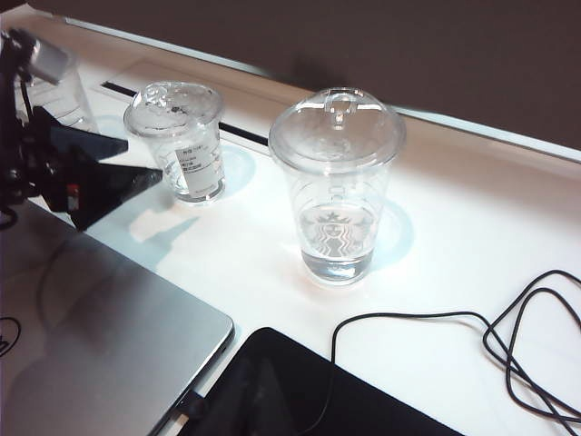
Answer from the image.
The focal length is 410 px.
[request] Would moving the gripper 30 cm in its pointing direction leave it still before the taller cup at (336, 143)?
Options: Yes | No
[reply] No
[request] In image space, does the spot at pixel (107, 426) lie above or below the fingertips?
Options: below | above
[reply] below
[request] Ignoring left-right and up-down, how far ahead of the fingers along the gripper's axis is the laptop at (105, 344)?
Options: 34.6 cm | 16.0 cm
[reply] 16.0 cm
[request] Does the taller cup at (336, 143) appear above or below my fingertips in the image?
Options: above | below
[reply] above
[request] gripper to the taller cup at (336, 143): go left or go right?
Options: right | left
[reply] right
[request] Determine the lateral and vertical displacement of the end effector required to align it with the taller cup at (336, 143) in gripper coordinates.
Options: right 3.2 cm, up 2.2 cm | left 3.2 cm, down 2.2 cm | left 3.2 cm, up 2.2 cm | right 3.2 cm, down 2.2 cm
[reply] right 3.2 cm, down 2.2 cm
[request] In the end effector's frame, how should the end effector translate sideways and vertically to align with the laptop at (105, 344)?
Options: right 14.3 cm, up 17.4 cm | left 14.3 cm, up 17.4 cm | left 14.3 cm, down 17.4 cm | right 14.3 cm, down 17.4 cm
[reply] left 14.3 cm, down 17.4 cm
